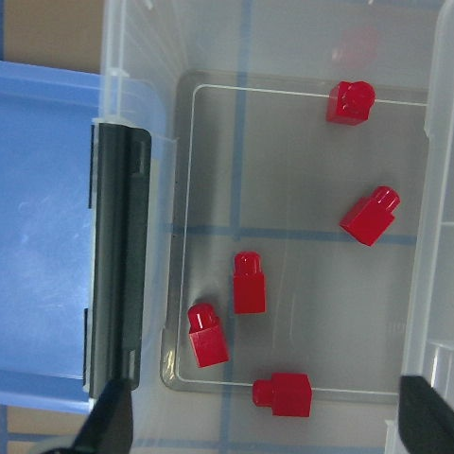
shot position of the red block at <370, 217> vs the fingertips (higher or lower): Higher
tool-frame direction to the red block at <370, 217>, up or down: Up
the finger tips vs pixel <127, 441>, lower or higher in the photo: Higher
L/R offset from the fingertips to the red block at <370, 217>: Right 118 millimetres
